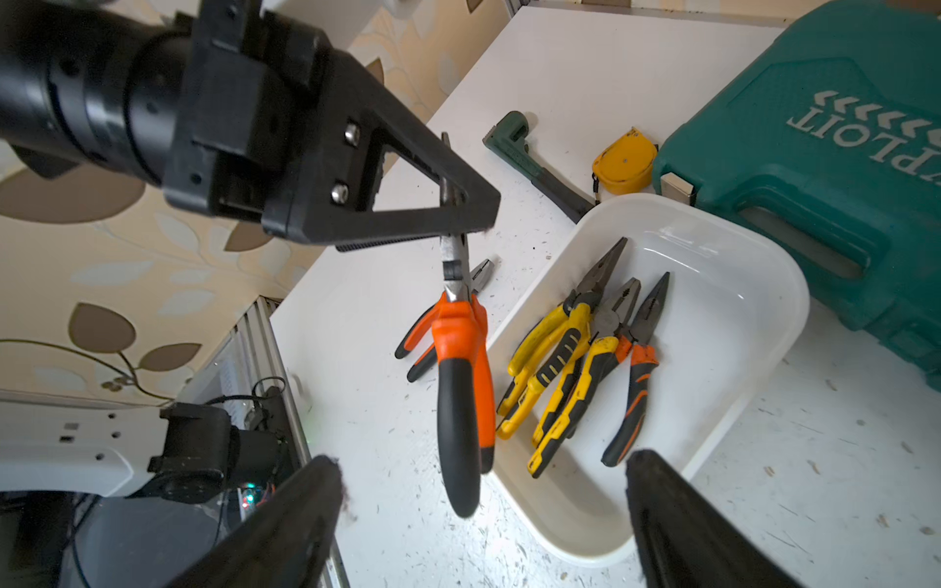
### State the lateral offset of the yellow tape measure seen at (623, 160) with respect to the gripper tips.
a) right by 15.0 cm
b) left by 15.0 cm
a) right by 15.0 cm

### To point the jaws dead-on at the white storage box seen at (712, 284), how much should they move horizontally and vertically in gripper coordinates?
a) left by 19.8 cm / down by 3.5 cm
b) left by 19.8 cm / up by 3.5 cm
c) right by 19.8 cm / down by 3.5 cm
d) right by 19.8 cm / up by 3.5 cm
c) right by 19.8 cm / down by 3.5 cm

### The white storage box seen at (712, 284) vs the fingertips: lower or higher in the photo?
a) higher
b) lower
a) higher

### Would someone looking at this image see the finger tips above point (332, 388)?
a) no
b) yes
a) no

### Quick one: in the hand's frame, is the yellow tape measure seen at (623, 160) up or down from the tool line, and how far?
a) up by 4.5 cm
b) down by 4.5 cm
a) up by 4.5 cm

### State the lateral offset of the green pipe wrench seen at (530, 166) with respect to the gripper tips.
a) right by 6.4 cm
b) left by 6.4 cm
a) right by 6.4 cm

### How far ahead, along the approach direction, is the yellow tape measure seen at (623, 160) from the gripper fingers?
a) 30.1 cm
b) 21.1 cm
a) 30.1 cm

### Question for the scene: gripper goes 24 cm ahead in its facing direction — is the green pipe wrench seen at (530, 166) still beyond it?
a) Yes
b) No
a) Yes

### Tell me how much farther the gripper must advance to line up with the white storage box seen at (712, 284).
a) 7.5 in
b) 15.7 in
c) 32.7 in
a) 7.5 in

